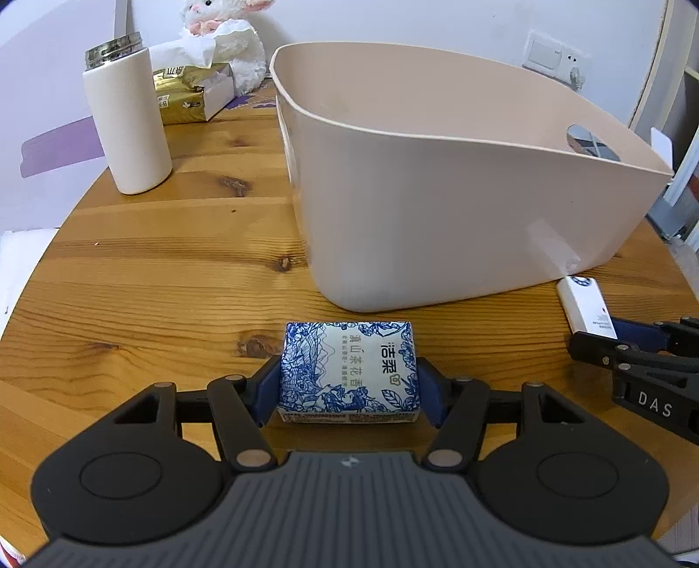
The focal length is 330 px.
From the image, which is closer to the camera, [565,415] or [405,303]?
[565,415]

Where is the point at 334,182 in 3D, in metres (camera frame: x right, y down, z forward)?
(-0.006, -0.036, 0.114)

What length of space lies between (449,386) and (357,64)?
0.26 metres

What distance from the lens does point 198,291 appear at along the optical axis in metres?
0.20

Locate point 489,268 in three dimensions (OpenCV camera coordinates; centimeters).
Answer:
(7.5, -0.8, 16.5)

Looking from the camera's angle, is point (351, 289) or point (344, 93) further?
point (344, 93)

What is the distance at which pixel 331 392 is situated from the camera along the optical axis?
0.432 feet

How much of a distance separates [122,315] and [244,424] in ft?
0.54

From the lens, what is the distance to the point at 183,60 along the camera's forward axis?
0.33m

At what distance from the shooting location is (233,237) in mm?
228

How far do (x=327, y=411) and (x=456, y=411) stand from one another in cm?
6.4

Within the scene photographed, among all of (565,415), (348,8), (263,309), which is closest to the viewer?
(565,415)

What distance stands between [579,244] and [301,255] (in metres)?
0.19

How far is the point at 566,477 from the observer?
45 millimetres

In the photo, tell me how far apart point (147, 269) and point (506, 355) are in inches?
9.84

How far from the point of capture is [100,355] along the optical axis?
0.16m

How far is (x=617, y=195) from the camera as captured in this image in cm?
13.4

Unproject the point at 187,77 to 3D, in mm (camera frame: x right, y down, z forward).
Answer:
(-221, -279, 335)

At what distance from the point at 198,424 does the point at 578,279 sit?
0.27 m

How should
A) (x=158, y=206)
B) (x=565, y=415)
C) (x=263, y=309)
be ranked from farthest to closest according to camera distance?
(x=158, y=206) → (x=263, y=309) → (x=565, y=415)

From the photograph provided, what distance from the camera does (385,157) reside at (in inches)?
3.88

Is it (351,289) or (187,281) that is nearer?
(351,289)

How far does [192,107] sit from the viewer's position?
1.132 ft
